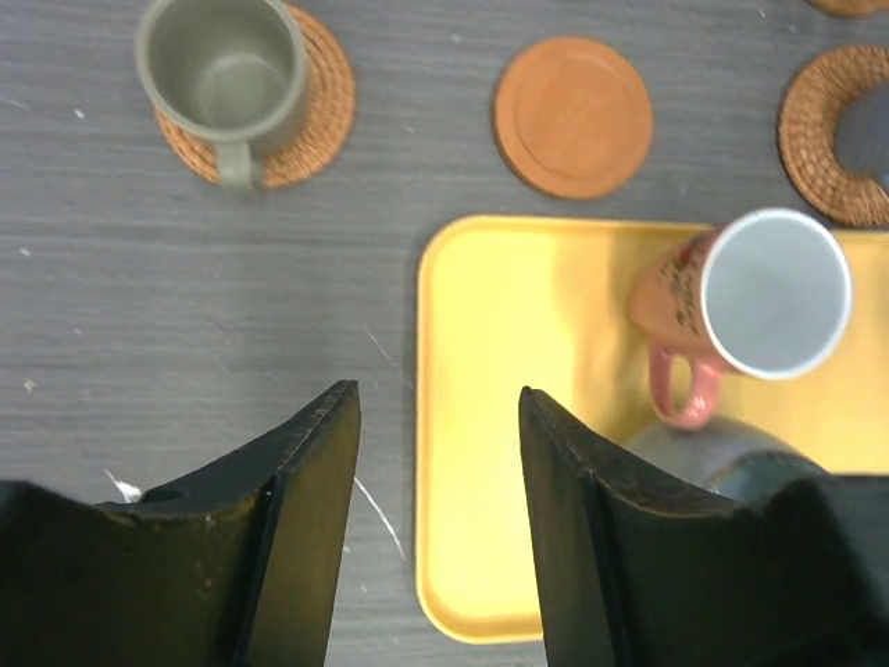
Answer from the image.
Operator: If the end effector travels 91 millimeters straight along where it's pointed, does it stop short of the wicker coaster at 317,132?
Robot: Yes.
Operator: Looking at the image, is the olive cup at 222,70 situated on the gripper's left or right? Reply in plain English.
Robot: The olive cup at 222,70 is positioned to the gripper's left.
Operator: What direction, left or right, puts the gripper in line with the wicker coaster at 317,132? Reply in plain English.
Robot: Horizontally, the wicker coaster at 317,132 is offset from the gripper to the left.
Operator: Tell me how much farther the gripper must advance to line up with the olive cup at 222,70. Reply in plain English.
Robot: The approach depth from the fingertips to the olive cup at 222,70 is about 190 millimeters.
